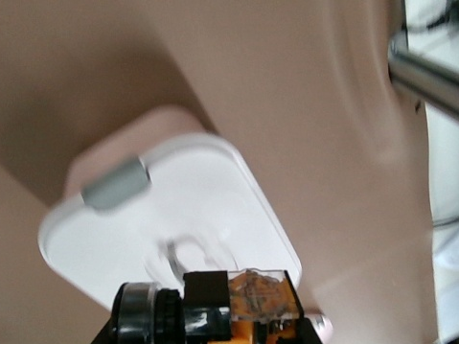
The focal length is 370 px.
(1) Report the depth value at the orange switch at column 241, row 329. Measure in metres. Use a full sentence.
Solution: The camera is separated from the orange switch at column 241, row 329 by 0.126 metres.
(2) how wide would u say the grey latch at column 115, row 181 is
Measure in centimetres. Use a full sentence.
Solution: The grey latch at column 115, row 181 measures 3.3 centimetres across.
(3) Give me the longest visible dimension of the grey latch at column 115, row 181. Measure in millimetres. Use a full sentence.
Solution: Measured end to end, the grey latch at column 115, row 181 is approximately 69 millimetres.
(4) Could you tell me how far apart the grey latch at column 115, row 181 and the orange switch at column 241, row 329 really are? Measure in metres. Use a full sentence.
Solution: Going straight from the grey latch at column 115, row 181 to the orange switch at column 241, row 329 covers 0.261 metres.
